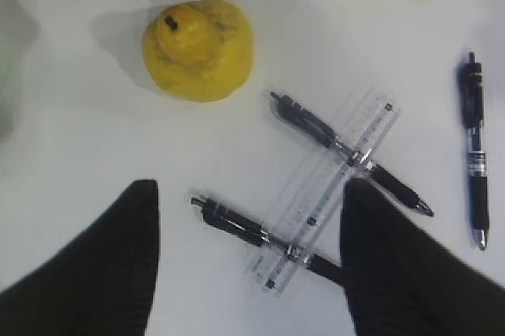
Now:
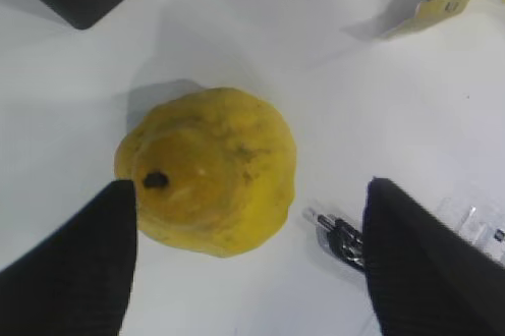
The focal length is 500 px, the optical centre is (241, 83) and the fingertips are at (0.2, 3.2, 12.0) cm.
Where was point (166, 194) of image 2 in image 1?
[175, 33]
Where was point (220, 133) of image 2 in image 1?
[206, 13]
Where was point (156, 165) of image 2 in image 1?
[170, 15]
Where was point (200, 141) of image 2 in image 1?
[195, 11]
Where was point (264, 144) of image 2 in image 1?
[233, 24]
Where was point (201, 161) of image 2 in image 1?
[195, 19]
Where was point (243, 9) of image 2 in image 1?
out of view
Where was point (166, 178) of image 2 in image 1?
[176, 24]
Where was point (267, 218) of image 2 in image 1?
[234, 71]
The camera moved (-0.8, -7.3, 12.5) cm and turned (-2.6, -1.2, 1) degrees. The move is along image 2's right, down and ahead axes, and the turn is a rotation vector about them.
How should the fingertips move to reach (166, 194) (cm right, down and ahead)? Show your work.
In image 1: (175, 33)
Lens distortion: small
Without the rotation = (175, 33) rotated by (2.6, 1.2, -1) degrees = (184, 11)
Disparity in y = 11 - 194 = -183 px
Pixels from centre = 11 - 83 = -72 px
Depth = (focal length · move down - pixels from centre · move ahead) / disparity = (500 · (-7.3) - (-72) · 12.5) / (-183) = (-3650 - (-900)) / (-183) = -2750 / (-183) = 15.0 cm
Right of the camera = (x - centre x) · depth / focal length = (166 - 241) · 15.0 / 500 = -2.2 cm
Down from the camera = (y - centre y) · depth / focal length = (194 - 83) · 15.0 / 500 = 3.3 cm
Offset = (right, down, depth) - fingertips = (-2.2, 3.3, 15.0) - (0.2, 3.2, 12.0) = (-2.4, 0.1, 3.0) cm
Between the fingers? no
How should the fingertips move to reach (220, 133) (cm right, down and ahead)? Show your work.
In image 1: (206, 13)
Lens distortion: small
Without the rotation = (206, 13) rotated by (2.6, 1.2, -1) degrees = (215, -10)
Disparity in y = -10 - 133 = -143 px
Pixels from centre = -10 - 83 = -93 px
Depth = (focal length · move down - pixels from centre · move ahead) / disparity = (500 · (-7.3) - (-93) · 12.5) / (-143) = (-3650 - (-1162.5)) / (-143) = -2487.5 / (-143) = 17.4 cm
Right of the camera = (x - centre x) · depth / focal length = (220 - 241) · 17.4 / 500 = -0.7 cm
Down from the camera = (y - centre y) · depth / focal length = (133 - 83) · 17.4 / 500 = 1.7 cm
Offset = (right, down, depth) - fingertips = (-0.7, 1.7, 17.4) - (0.2, 3.2, 12.0) = (-0.9, -1.5, 5.4) cm
Between the fingers? no
